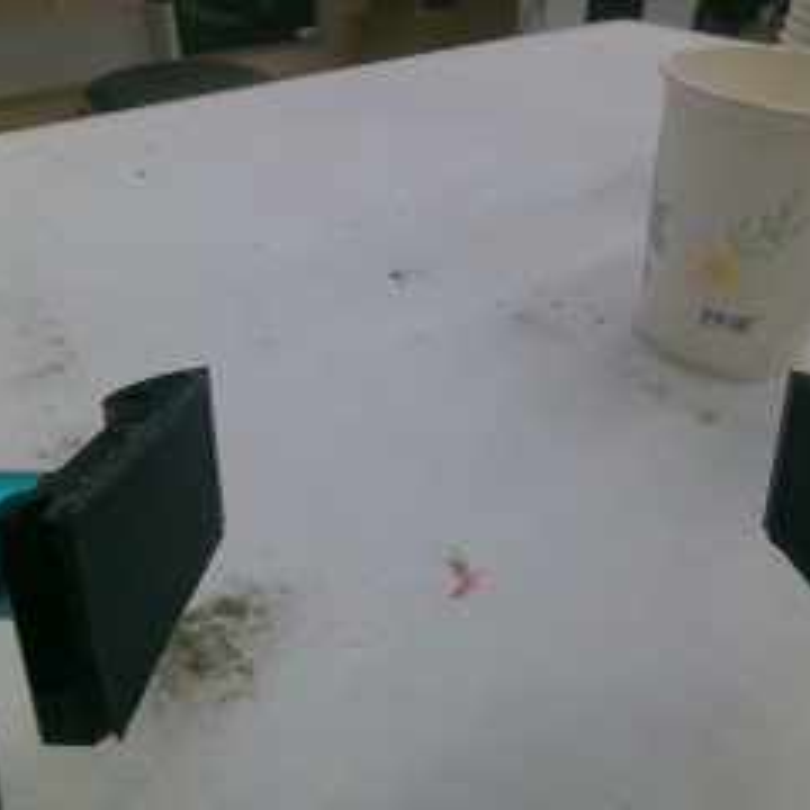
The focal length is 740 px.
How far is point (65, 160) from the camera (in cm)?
36.0
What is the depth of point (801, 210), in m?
0.18
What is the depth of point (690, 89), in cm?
18.5
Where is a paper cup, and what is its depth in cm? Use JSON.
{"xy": [794, 126], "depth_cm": 17.1}
